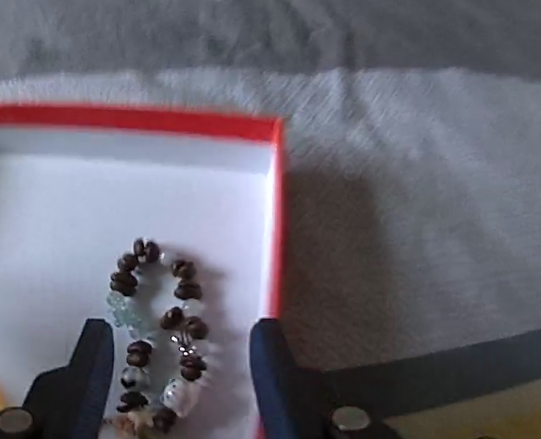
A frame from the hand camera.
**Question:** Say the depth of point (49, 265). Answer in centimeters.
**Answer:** Approx. 19.5 cm.

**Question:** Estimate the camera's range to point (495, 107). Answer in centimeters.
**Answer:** Approx. 28.7 cm.

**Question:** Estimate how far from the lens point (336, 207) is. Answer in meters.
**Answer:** Approx. 0.228 m.

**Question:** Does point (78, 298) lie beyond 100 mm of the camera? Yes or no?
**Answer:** Yes.

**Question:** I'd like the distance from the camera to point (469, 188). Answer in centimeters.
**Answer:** Approx. 24.3 cm.

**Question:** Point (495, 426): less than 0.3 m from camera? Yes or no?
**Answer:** Yes.

